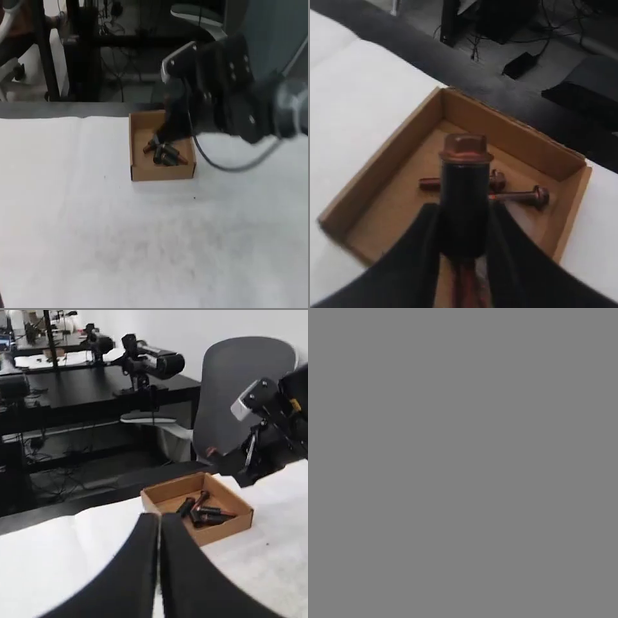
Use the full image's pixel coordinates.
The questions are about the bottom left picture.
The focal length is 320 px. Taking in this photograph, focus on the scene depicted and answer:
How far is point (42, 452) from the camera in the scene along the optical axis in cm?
257.3

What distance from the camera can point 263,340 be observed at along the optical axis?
111.4cm

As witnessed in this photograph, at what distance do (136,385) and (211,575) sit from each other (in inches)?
56.96

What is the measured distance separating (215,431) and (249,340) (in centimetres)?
36.4

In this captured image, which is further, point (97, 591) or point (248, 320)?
point (248, 320)

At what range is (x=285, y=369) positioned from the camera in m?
1.00

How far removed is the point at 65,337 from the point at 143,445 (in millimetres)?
1273

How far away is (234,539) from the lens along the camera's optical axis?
1.805ft

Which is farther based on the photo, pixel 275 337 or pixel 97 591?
pixel 275 337

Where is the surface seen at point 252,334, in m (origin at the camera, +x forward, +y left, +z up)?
(1.187, -0.373, 0.491)

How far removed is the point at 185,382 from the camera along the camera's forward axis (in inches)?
64.89

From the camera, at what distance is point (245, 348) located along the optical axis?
46.25 inches

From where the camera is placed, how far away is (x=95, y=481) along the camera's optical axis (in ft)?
7.18

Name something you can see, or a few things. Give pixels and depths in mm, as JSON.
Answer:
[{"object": "open brown cardboard box", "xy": [228, 527], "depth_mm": 535}]

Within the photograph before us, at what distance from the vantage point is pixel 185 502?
24.35 inches

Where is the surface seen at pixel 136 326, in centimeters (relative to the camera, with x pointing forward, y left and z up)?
(227.0, 12.8, 100.0)

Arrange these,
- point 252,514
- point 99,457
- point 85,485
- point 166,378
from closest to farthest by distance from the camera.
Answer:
point 252,514 → point 166,378 → point 85,485 → point 99,457

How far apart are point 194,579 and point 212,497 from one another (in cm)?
60.2
